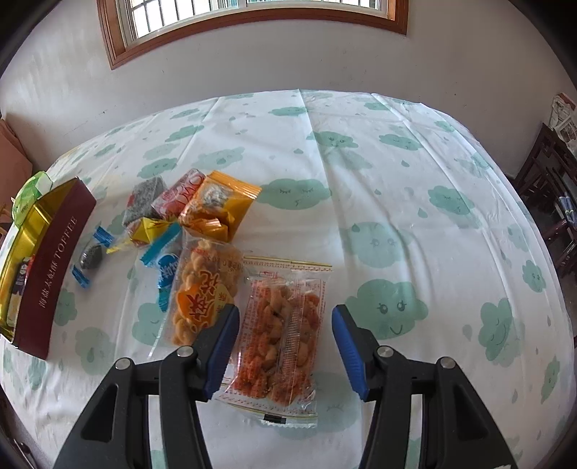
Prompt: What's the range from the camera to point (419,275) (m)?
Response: ~0.151 metres

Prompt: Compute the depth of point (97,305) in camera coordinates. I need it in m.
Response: ~0.146 metres

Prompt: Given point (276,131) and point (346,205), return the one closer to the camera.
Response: point (346,205)

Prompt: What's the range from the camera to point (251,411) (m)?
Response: ~0.096 metres

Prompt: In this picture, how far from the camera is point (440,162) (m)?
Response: ~0.238 metres

